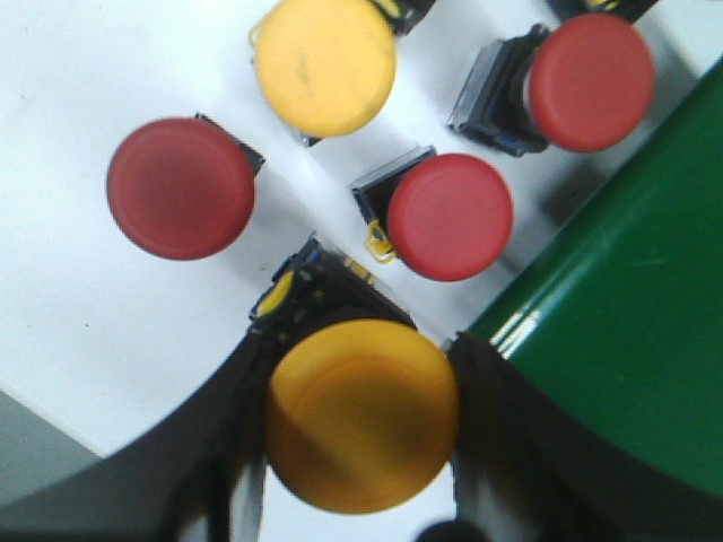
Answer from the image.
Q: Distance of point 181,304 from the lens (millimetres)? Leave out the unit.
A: 228
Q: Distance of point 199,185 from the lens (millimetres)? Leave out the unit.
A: 149
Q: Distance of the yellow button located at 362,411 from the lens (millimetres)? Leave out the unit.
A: 103
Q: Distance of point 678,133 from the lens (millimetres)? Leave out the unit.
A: 178
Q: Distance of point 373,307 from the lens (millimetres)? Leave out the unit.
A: 145
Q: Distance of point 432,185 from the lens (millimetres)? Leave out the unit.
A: 160
